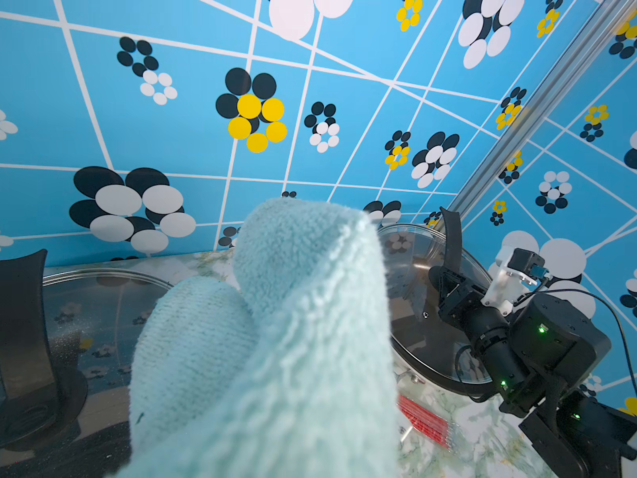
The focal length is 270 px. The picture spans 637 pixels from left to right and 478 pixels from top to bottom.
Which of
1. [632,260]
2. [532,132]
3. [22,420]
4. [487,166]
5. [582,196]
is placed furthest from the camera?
[487,166]

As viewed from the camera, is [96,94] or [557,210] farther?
[557,210]

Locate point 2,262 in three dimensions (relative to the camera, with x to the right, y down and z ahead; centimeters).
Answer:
(-30.5, 2.1, 25.8)

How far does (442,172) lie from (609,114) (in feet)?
0.933

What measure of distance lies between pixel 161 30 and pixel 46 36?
0.343 feet

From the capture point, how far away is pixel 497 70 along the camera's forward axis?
1.535ft

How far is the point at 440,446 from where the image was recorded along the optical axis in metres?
0.437

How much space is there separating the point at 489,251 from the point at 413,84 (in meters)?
0.471

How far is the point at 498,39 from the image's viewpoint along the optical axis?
0.425 metres

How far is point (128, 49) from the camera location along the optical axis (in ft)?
0.917

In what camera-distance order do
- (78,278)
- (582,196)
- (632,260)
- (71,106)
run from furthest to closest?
(582,196) → (632,260) → (78,278) → (71,106)

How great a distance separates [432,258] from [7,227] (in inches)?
28.32

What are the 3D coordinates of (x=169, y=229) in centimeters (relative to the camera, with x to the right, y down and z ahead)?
(-26.5, -1.7, 47.3)

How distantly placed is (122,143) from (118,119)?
3.2 centimetres

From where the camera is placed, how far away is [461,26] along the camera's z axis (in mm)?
388

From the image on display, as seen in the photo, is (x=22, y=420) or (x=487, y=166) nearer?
(x=22, y=420)

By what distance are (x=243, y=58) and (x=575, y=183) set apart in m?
0.640

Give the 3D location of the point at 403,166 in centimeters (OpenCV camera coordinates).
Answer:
(18.2, -14.7, 56.6)

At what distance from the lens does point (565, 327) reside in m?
0.275

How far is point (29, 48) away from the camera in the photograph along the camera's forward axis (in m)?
0.254

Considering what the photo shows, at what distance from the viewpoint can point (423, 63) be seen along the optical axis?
410mm

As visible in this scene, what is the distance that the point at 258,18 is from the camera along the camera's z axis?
0.299 meters
